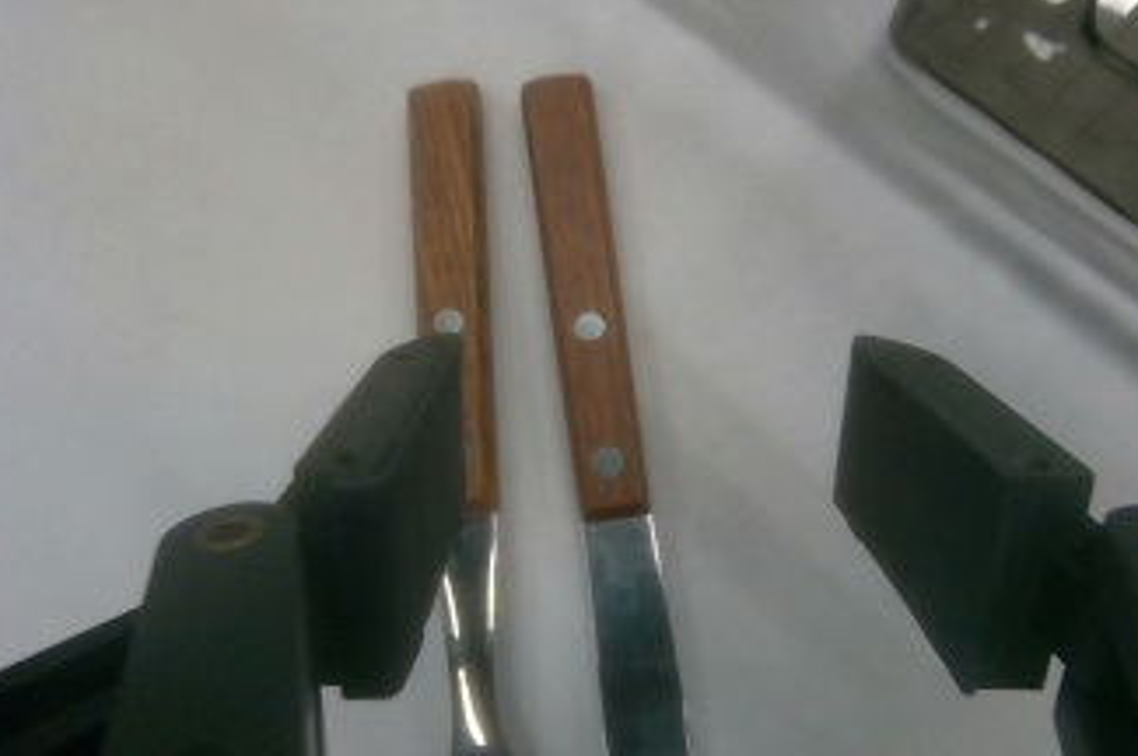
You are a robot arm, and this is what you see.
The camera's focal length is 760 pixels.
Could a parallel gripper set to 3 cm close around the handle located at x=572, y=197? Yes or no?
Yes

